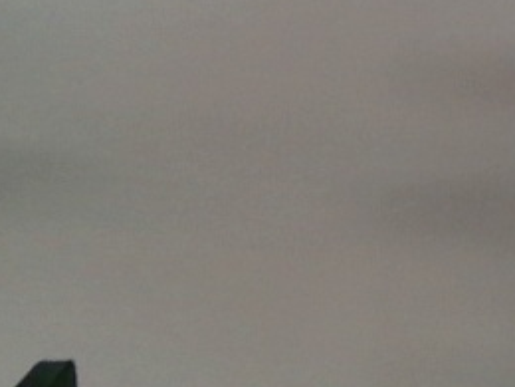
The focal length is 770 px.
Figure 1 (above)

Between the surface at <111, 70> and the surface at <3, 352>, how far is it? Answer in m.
0.227
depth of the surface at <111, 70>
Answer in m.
0.501
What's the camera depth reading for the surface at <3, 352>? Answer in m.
0.589
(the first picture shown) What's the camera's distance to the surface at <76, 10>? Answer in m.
0.489
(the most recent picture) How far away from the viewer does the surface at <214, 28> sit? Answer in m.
0.482
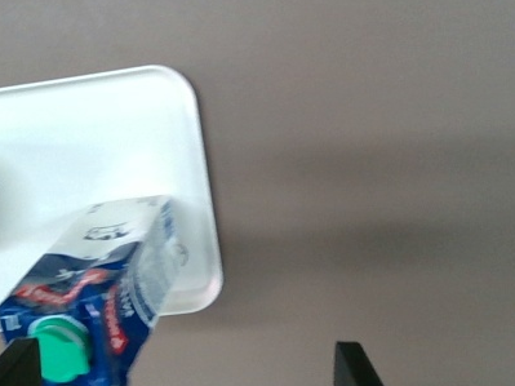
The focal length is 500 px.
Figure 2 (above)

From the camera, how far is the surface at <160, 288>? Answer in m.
0.373
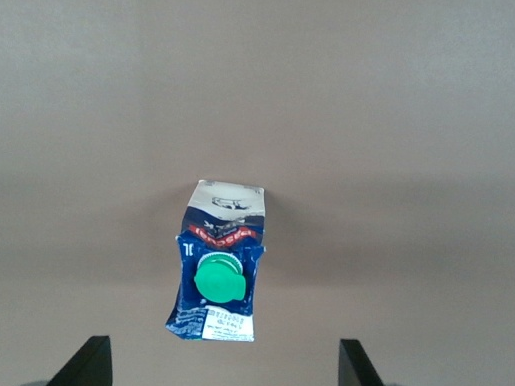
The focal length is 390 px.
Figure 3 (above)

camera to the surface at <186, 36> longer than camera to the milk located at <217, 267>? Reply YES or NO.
YES.
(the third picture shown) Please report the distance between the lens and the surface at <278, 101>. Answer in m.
0.420
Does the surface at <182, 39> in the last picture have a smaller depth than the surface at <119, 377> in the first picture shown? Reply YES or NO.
YES.
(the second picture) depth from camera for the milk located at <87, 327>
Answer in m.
0.255
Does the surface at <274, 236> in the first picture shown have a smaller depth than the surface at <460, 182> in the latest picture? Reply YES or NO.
NO.
